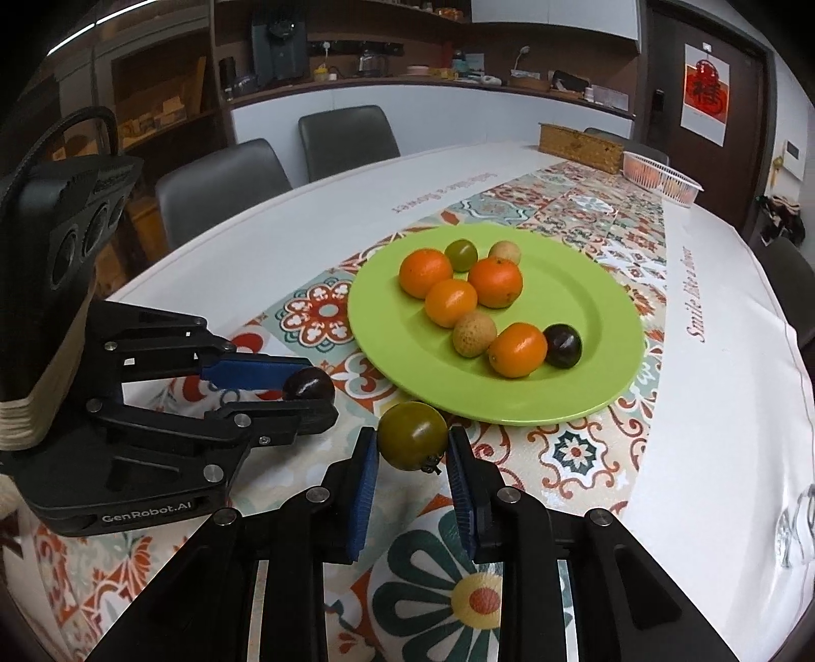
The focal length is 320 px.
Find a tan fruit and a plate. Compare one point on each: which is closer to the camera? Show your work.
Tan fruit: at (473, 332), depth ~ 17.8 cm
Plate: at (567, 288), depth ~ 23.8 cm
Depths: 17.8 < 23.8
Closer: tan fruit
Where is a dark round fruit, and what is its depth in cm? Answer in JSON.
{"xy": [564, 352], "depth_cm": 17.0}
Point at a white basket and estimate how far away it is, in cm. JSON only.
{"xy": [643, 171], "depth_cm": 54.5}
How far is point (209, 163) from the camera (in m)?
0.604
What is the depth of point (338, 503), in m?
0.075
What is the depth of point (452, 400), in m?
0.154
